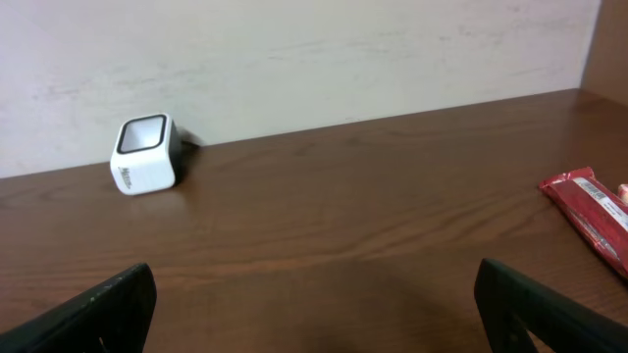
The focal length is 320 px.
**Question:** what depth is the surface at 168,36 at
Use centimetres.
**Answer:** 53 cm.

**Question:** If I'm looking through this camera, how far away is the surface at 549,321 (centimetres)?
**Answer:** 7 cm.

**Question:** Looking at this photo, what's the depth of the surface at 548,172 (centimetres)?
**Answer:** 39 cm.

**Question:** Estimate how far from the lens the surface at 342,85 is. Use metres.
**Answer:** 0.59 m.

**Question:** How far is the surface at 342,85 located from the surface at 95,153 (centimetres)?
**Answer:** 50 cm.

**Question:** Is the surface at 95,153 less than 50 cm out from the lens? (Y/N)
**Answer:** N.

